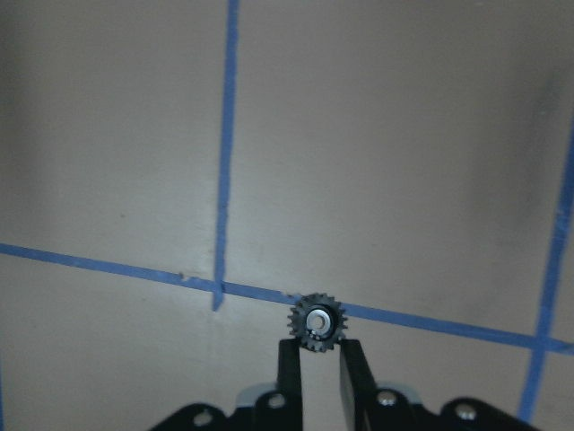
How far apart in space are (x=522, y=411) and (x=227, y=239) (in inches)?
10.23

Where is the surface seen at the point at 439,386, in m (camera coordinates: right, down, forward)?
(0.116, 0.132, 0.321)

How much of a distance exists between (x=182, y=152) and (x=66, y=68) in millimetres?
125

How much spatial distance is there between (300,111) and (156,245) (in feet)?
0.547

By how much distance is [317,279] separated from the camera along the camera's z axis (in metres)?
0.330

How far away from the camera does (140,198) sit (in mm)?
355

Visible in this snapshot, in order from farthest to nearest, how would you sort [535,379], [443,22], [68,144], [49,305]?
1. [49,305]
2. [68,144]
3. [535,379]
4. [443,22]

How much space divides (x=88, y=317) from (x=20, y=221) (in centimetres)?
11.0

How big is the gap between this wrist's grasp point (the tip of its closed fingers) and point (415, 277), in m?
0.173

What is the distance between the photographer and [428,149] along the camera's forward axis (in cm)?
29.5

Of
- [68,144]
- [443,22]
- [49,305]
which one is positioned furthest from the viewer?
[49,305]

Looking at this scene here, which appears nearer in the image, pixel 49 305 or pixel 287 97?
pixel 287 97

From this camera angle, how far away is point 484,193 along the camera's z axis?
0.291 m

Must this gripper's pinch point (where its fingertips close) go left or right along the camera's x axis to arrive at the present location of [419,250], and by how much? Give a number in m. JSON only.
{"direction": "right", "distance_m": 0.084}

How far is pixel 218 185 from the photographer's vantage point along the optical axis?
33.7 cm

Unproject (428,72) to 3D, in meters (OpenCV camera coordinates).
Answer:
(0.096, -0.098, 0.287)

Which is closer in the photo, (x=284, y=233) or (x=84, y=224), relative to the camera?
(x=284, y=233)

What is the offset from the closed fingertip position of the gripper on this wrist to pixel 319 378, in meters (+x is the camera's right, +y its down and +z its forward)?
(0.014, 0.076, 0.183)

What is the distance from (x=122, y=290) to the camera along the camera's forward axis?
37.5 cm

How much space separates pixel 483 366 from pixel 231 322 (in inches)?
7.87

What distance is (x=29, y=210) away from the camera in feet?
1.263

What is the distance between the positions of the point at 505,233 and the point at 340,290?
125 millimetres

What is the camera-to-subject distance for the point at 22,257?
39.5 cm

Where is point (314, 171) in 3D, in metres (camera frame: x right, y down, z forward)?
(0.019, -0.034, 0.316)

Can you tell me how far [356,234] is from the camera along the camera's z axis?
317 mm

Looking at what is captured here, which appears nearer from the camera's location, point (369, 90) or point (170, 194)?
point (369, 90)

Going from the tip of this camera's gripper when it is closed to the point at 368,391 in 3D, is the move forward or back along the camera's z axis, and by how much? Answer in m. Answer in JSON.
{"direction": "back", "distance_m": 0.041}
